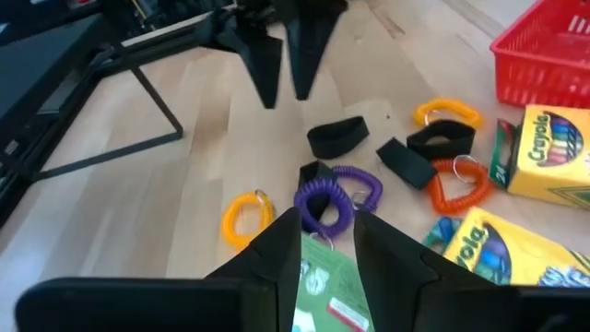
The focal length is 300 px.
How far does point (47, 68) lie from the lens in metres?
0.203

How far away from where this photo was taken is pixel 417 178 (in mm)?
230

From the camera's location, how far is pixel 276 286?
5.7 cm

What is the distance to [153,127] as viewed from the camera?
427 millimetres

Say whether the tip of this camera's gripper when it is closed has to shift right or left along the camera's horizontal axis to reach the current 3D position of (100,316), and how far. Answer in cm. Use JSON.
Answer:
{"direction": "left", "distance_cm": 3.5}

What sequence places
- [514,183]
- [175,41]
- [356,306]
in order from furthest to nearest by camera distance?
[175,41]
[514,183]
[356,306]

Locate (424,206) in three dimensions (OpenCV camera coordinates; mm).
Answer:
(100, 28, 234)

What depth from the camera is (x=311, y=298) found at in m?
0.181

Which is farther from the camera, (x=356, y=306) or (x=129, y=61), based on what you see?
(x=129, y=61)

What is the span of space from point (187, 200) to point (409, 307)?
281mm

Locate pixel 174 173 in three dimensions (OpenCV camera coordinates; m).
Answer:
(-0.142, 0.005, 0.344)

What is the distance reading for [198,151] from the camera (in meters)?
0.361

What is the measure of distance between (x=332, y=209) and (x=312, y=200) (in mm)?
26

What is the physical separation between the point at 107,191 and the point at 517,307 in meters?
0.408

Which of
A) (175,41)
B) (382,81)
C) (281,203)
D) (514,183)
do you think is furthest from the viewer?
(175,41)

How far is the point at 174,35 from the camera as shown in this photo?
1.991ft

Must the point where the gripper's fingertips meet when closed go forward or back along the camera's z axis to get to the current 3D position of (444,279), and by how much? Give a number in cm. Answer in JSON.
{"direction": "back", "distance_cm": 5.0}

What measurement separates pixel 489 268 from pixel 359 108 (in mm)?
216

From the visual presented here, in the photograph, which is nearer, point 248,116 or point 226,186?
point 226,186

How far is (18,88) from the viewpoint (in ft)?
0.617

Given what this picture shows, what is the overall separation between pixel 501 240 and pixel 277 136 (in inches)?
9.29

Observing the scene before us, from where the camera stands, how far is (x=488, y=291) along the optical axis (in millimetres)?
41

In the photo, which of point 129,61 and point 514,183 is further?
point 129,61

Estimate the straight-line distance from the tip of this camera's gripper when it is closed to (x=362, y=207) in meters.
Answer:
0.137

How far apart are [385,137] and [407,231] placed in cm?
10.5

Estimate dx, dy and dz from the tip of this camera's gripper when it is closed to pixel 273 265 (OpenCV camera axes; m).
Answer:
(-0.015, 0.002, -0.045)

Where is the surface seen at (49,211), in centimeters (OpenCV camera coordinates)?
(-30.0, 5.0, 35.7)
